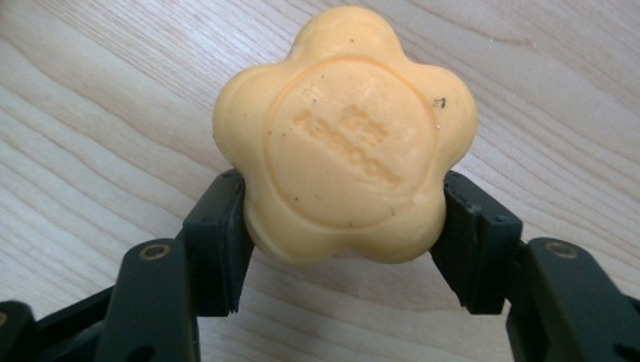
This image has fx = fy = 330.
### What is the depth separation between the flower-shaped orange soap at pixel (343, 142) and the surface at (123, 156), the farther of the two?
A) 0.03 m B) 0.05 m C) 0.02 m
B)

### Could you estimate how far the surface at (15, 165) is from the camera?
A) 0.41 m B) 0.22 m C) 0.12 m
C)

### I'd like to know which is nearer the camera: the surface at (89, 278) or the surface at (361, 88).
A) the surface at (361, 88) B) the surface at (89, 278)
A)

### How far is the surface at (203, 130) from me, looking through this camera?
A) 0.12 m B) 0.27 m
A)

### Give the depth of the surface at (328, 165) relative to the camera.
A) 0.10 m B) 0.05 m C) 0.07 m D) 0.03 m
C)

